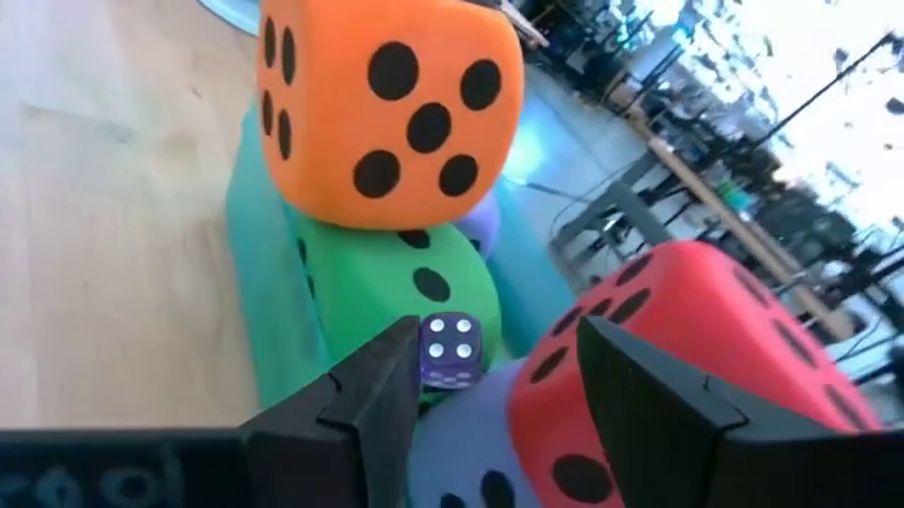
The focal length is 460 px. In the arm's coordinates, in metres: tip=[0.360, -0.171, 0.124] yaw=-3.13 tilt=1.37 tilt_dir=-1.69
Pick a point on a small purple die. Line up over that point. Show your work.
Small purple die: pixel (462, 366)
Going straight down, the gripper lands at: (457, 372)
Offset right in the image: about 0.001 m
Offset up in the image: about 0.002 m
Image right, in the arm's axes = (cos(yaw), sin(yaw)) = (cos(-3.13), sin(-3.13)) = (-1.000, -0.012)
Image up, in the arm's axes = (-sin(yaw), cos(yaw)) = (0.012, -1.000)
Move = offset right * image right + offset up * image up = 0.001 * (-1.000, -0.012) + 0.002 * (0.012, -1.000) = (-0.001, -0.002) m
Goal = tip + move = (0.360, -0.171) + (-0.001, -0.002) = (0.359, -0.173) m
Distance to move = sqrt((-0.001)^2 + (-0.002)^2) = 0.002 m
Lined up to begin with (within 0.02 m)? 0.002 < 0.02, so yes
